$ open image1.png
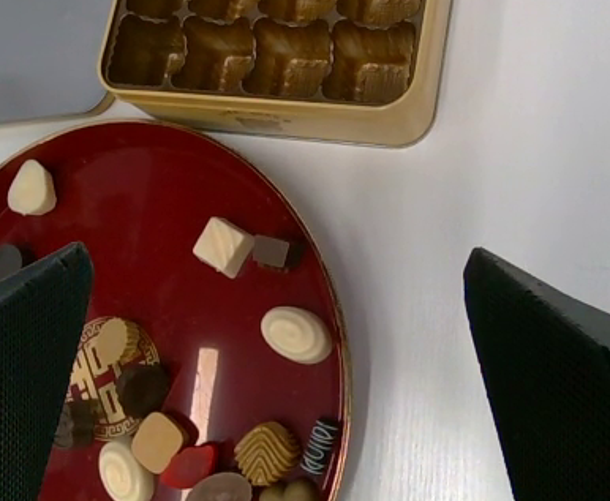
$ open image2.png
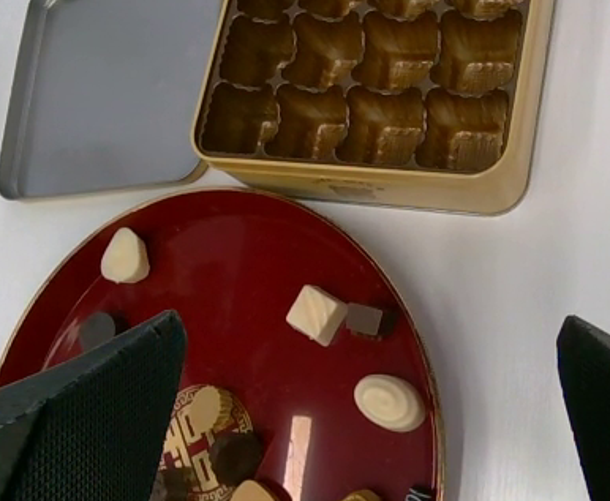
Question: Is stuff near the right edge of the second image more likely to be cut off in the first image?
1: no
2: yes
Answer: 1

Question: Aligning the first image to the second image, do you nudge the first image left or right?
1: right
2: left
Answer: 1

